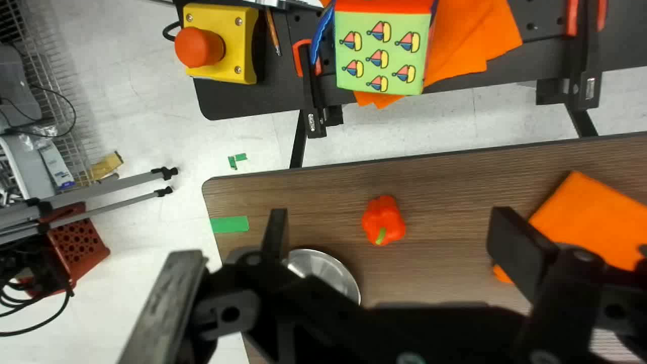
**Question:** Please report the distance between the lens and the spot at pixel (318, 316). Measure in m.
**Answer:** Close to 0.084 metres.

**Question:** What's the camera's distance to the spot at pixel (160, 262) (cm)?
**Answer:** Maybe 152.3 centimetres.

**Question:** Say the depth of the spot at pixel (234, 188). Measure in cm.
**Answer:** It's 51.3 centimetres away.

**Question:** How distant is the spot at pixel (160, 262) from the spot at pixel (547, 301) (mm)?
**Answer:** Straight line: 1635 millimetres.

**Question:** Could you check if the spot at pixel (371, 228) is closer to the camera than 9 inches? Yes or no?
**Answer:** No

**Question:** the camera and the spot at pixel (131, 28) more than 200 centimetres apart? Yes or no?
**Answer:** No

